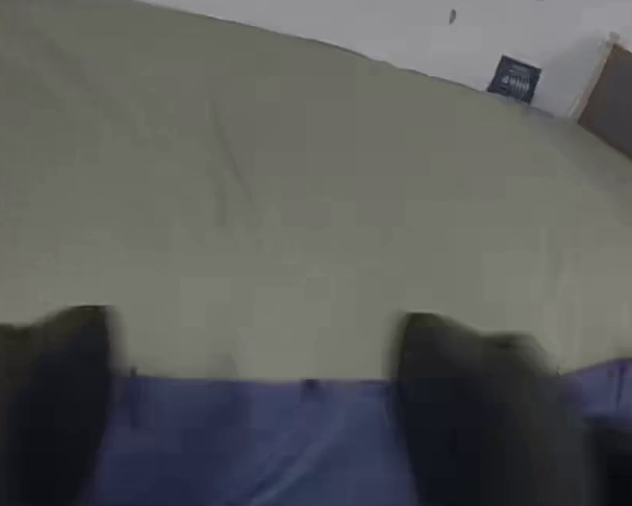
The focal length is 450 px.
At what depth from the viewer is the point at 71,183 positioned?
0.406m

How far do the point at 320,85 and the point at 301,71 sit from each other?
7.2 cm

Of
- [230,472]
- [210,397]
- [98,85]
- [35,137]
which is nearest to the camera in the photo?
[230,472]

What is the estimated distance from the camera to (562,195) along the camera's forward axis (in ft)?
2.629

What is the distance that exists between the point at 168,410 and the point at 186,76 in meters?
0.562

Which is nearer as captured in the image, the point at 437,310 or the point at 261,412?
the point at 261,412

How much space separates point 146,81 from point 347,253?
41.1cm

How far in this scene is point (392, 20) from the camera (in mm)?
1134

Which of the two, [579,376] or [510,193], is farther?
[510,193]

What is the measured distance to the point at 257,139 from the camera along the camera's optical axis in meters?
0.598

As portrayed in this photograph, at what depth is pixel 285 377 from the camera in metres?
0.356

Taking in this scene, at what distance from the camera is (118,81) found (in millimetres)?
581

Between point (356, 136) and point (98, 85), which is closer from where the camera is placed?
point (98, 85)

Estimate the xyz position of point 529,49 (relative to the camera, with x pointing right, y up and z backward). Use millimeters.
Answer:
(718, 609, -1243)

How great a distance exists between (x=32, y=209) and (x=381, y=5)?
1.088 m

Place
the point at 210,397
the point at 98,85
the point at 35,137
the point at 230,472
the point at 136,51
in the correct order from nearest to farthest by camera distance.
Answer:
1. the point at 230,472
2. the point at 210,397
3. the point at 35,137
4. the point at 98,85
5. the point at 136,51

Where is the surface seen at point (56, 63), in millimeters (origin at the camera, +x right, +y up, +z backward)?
(-396, 273, -554)

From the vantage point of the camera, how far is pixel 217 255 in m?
0.422

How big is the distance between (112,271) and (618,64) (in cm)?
153.4

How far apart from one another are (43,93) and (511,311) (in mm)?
655

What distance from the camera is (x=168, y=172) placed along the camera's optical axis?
479 millimetres

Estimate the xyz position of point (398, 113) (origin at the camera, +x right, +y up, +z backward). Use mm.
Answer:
(172, 274, -859)

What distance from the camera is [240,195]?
49.6cm
